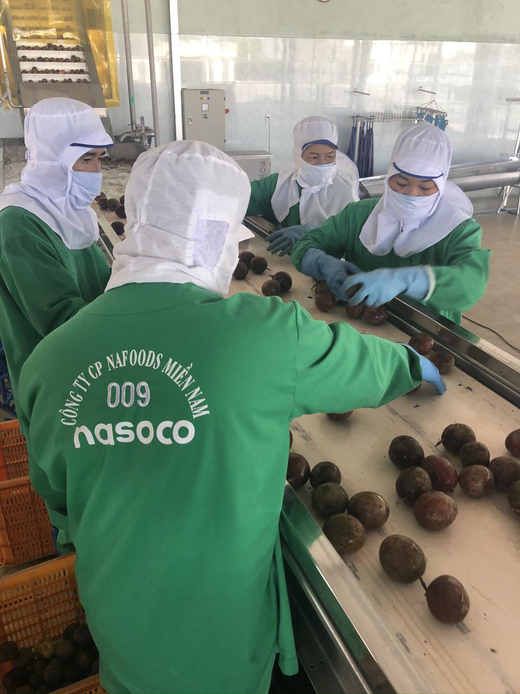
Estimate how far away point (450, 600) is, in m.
0.987
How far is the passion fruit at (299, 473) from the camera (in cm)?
135.3
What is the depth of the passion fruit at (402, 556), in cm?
107.2
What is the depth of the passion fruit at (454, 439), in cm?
143.4
